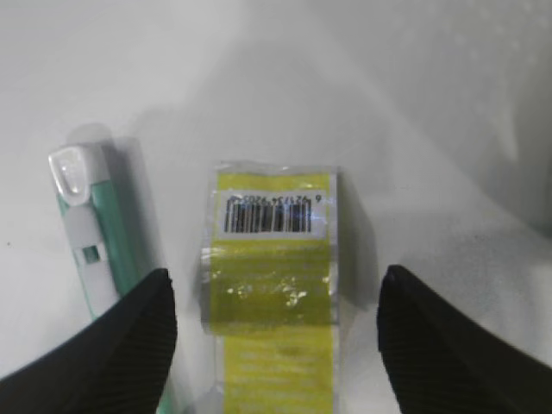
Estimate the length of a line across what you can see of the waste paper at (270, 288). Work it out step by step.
True size: about 3.8 cm
Endpoints: (201, 288), (336, 288)
Size in the image = 336 - 201 = 135 px
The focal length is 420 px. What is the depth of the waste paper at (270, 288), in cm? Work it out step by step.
Distance from the camera = focal length * true size / size in the image = 420 * 3.8 / 135 = 11.8 cm
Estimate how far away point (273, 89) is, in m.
0.125
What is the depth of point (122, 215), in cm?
13.2
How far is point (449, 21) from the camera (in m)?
0.120
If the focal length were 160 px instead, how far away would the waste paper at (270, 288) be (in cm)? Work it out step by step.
Distance from the camera = focal length * true size / size in the image = 160 * 3.8 / 135 = 4.5 cm
